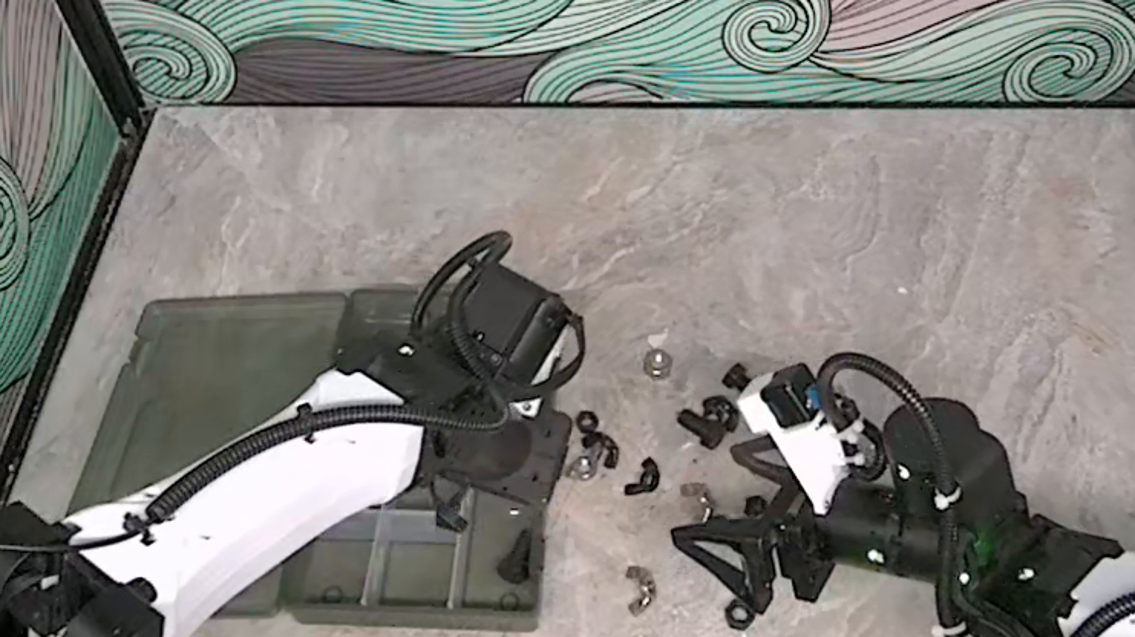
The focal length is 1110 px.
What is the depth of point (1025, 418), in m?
0.994
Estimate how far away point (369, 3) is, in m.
1.193
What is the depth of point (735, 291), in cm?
108.0
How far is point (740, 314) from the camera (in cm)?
106.5
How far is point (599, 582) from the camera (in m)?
0.898
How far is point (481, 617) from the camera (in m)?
0.877
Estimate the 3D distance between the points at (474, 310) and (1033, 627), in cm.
37.1
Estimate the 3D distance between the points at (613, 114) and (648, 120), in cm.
4.0
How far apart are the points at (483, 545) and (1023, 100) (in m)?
0.795
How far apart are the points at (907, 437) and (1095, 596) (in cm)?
12.9
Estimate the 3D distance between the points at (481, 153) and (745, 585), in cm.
60.4
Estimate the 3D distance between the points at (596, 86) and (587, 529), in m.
0.518
